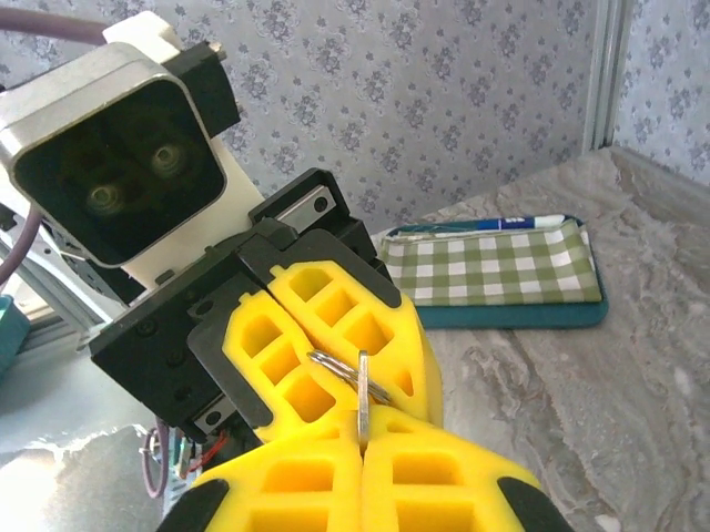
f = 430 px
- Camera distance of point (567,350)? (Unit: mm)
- The depth is 510 mm.
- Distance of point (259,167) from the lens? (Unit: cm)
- About 70.6 cm from the camera.
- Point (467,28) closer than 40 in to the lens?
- yes
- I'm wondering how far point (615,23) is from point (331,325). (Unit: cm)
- I'd say 83.7 cm.
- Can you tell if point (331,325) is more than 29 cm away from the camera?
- no
